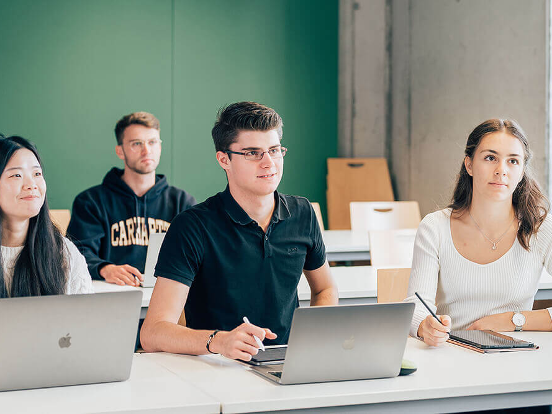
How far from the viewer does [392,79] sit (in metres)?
6.83

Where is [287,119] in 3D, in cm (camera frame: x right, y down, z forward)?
(11, -80, 660)

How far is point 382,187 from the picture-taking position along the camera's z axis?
6.61 metres

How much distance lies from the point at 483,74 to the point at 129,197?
3029 millimetres

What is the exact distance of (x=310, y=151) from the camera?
6.68 meters

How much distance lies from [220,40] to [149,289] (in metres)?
3.77

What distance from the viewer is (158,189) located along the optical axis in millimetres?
3845

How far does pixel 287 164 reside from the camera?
21.7ft

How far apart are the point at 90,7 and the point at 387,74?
109 inches

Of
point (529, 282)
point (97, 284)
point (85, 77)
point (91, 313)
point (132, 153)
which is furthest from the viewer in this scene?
point (85, 77)

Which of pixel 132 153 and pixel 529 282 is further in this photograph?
pixel 132 153

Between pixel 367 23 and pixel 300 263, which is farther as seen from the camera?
pixel 367 23

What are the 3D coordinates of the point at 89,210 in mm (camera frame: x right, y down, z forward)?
(-956, 19, 3705)

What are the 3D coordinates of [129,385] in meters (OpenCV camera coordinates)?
(-0.33, 0.41, 1.64)

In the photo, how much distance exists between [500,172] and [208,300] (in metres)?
1.07

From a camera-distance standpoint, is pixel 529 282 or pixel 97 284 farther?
pixel 97 284

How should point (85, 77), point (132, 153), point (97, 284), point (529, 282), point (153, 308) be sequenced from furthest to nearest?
point (85, 77)
point (132, 153)
point (97, 284)
point (529, 282)
point (153, 308)

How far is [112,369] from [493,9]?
4542mm

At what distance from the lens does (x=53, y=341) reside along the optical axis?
1.54 meters

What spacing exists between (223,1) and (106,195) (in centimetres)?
308

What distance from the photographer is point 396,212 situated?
5008mm

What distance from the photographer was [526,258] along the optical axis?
2455mm

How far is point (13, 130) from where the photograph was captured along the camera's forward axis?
5756mm
